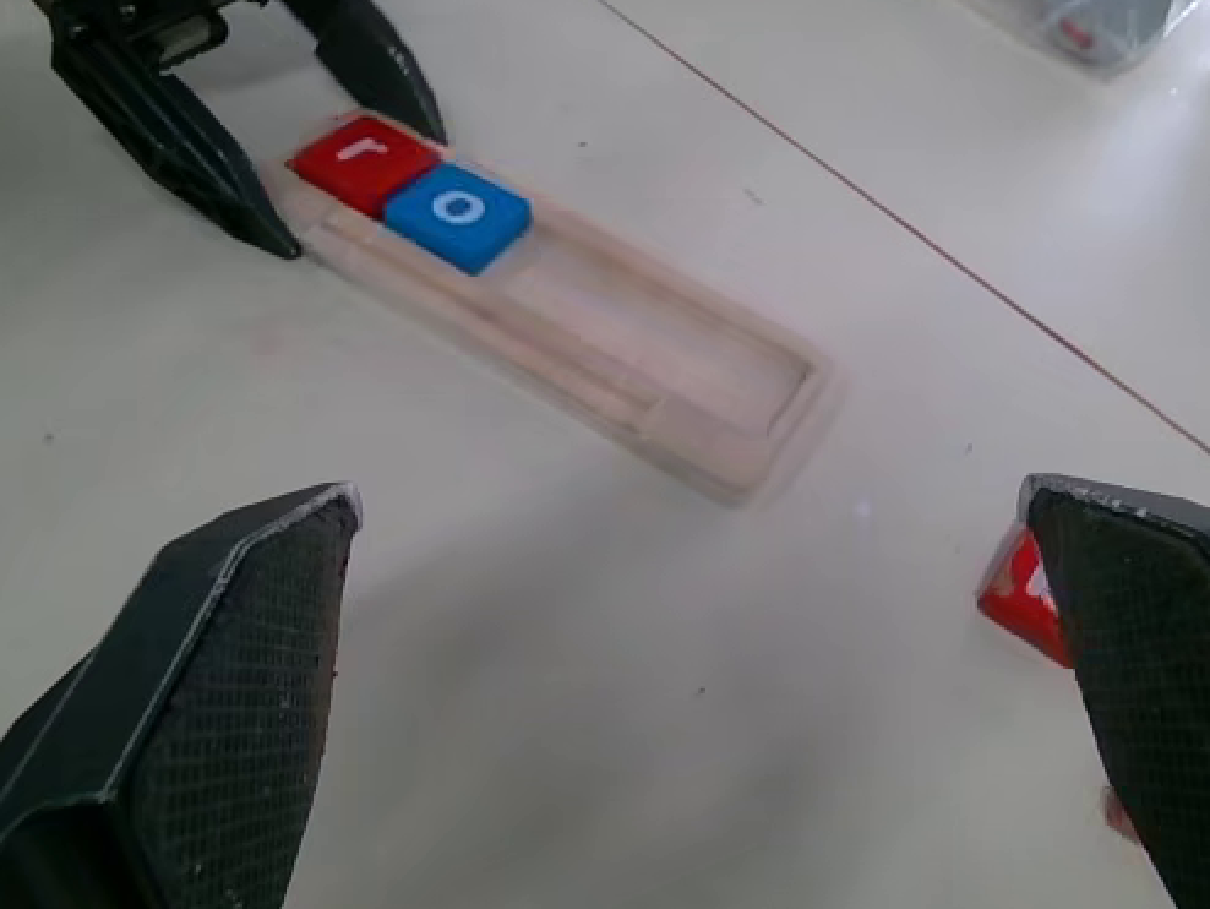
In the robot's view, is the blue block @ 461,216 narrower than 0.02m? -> Nope.
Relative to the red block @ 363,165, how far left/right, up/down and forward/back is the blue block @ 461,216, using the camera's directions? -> Right by 0.03m, down by 0.02m, back by 0.01m.
